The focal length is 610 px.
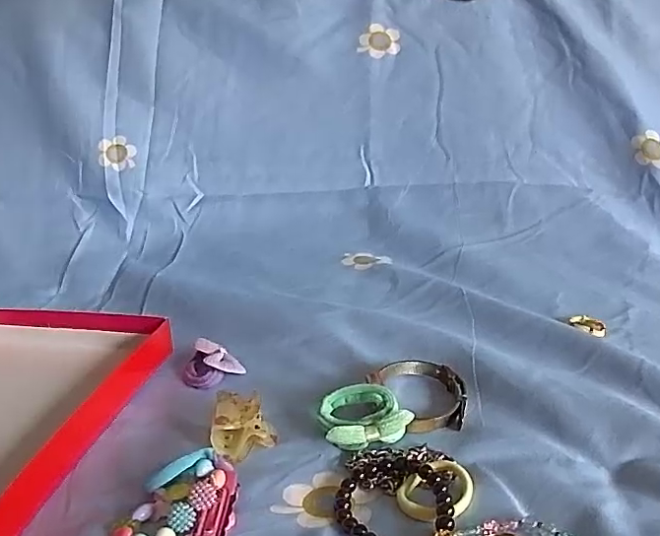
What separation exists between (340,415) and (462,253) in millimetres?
266

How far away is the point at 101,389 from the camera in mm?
344

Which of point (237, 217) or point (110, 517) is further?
point (237, 217)

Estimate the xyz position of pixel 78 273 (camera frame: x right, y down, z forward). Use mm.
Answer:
(-276, -4, 631)

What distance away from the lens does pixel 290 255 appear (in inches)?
23.16

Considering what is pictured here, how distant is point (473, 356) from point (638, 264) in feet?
0.824

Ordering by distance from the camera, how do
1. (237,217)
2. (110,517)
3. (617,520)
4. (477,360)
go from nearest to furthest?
(617,520)
(110,517)
(477,360)
(237,217)

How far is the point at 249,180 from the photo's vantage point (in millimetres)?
672

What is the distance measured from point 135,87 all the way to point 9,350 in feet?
1.231

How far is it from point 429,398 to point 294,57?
1.583 feet

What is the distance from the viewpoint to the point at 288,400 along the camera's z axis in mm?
370

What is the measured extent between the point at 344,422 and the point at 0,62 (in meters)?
0.698

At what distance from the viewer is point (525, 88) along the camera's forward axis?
641 millimetres

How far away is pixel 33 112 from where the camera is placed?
2.272 feet

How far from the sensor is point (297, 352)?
41.9cm

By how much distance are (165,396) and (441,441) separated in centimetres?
18.6

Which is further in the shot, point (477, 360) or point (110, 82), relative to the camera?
point (110, 82)

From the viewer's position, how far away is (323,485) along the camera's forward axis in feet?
0.963

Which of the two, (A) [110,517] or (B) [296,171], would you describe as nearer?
(A) [110,517]

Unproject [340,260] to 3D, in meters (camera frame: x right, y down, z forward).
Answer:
(0.010, -0.007, 0.569)

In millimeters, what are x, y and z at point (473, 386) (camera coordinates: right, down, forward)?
(88, 71, 358)

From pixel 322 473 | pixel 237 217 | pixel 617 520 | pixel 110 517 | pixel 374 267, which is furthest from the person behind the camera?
pixel 237 217

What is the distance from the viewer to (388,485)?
28.7 centimetres
